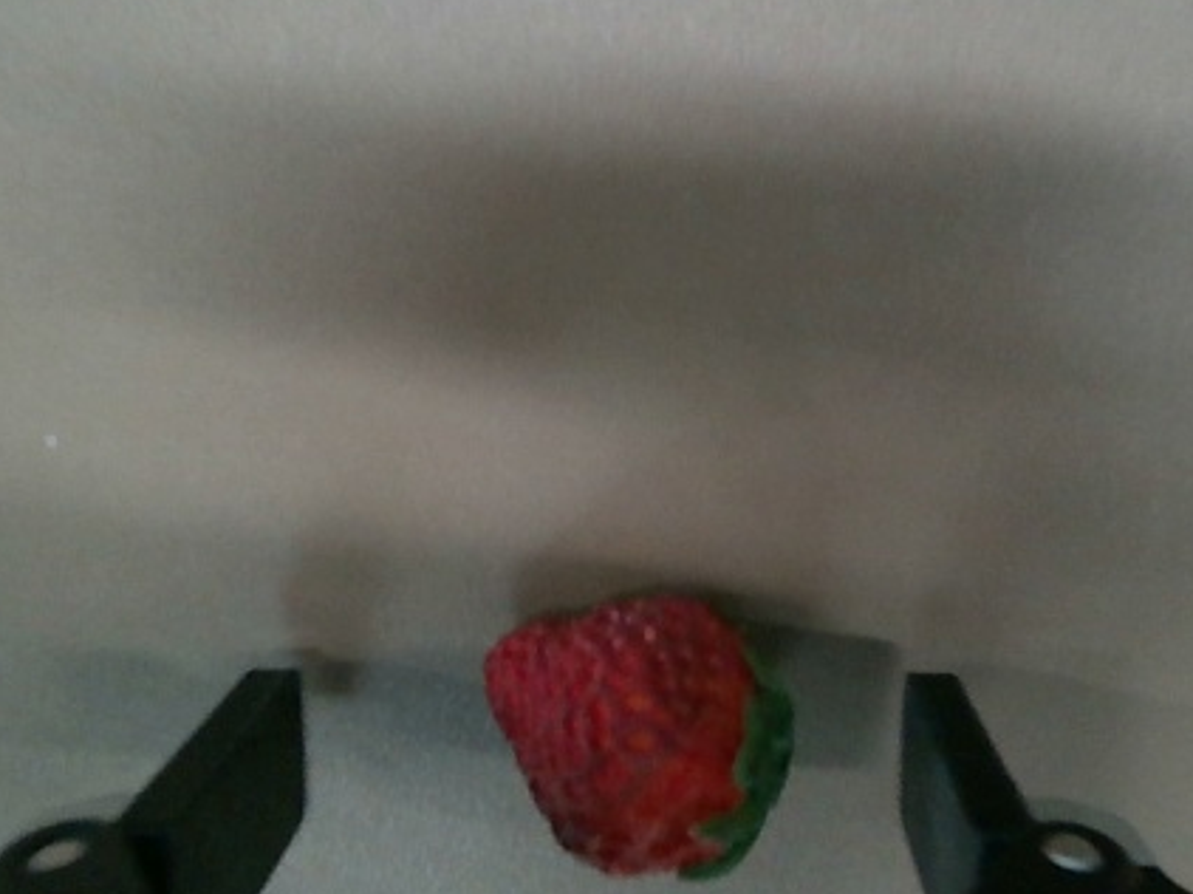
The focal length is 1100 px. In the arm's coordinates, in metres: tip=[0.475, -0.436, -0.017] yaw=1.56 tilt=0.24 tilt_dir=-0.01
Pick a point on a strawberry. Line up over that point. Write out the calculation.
Strawberry: at (637, 708)
Going straight down, the gripper lands at: (604, 704)
Error right in the picture ≈ 0.007 m
Error up in the picture ≈ 0.023 m
Picture right, in the arm's axes = (cos(yaw), sin(yaw)) = (cos(1.56), sin(1.56)) = (0.011, 1.000)
Picture up, in the arm's axes = (-sin(yaw), cos(yaw)) = (-1.000, 0.011)
Move = error right × picture right + error up × picture up = 0.007 × (0.011, 1.000) + 0.023 × (-1.000, 0.011) = (-0.023, 0.007) m
New position = tip + move = (0.475, -0.436) + (-0.023, 0.007) = (0.452, -0.429) m
Length of the move = √((-0.023)² + 0.007²) = 0.024 m
Lined up to begin with (within 0.02 m)? 0.024 ≥ 0.02, so no
